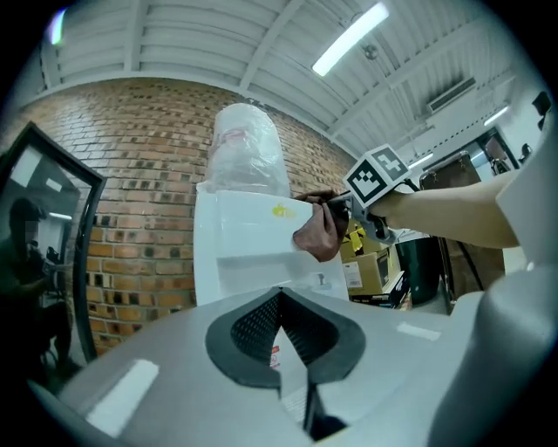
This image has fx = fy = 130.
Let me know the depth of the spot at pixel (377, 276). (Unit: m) 0.555
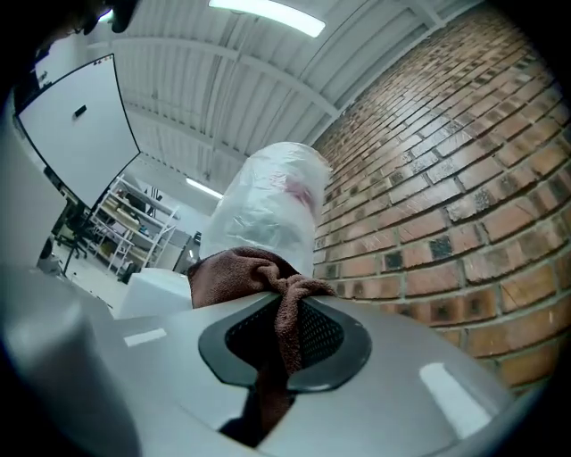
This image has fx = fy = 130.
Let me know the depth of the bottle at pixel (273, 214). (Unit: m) 0.231
